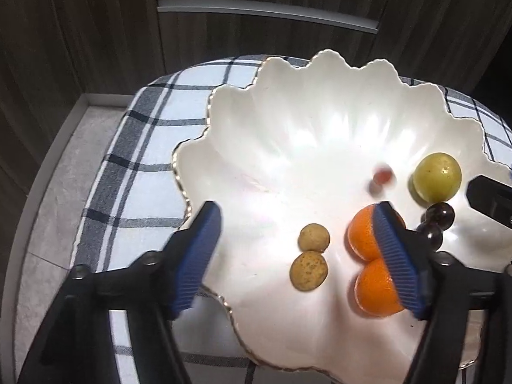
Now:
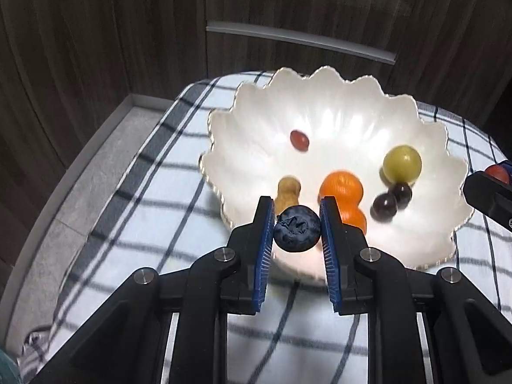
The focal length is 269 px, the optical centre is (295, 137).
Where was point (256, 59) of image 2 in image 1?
[217, 37]
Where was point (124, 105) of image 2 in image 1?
[77, 108]
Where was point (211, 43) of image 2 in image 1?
[165, 26]
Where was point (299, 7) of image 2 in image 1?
out of view
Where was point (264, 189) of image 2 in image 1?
[272, 243]
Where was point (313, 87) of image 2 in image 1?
[312, 80]
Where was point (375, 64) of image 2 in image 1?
[355, 33]
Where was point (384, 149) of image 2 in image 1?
[408, 154]
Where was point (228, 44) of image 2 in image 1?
[184, 25]
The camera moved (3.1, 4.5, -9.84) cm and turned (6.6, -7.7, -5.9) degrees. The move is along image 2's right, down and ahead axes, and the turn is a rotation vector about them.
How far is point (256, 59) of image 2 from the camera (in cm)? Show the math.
Match in image 1: (217, 37)
Lens distortion: too large to triangulate
Depth: about 80.7 cm
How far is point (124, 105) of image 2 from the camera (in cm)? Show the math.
Match in image 1: (77, 108)
Lens distortion: too large to triangulate
Depth: about 95.1 cm
